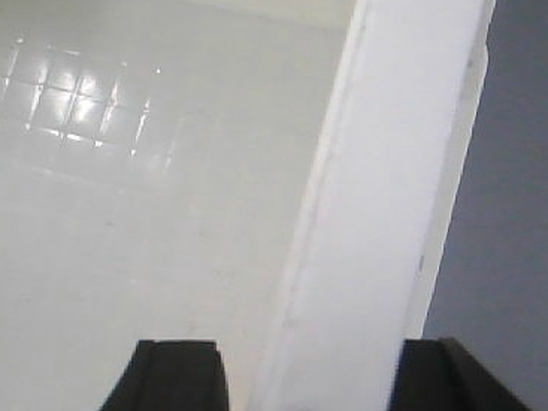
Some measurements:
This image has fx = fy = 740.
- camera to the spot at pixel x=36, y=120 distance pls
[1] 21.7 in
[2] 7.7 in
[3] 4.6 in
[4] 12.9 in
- 4
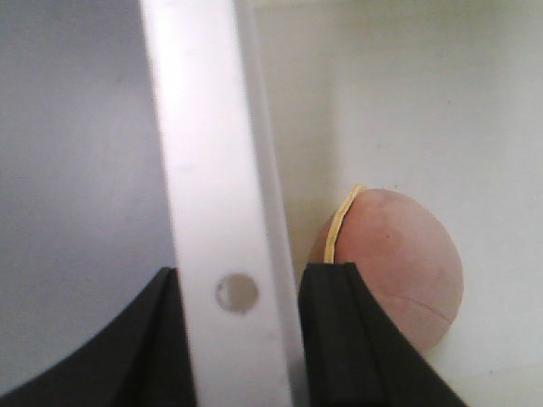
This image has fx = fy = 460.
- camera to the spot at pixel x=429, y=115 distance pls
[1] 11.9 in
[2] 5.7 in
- 1
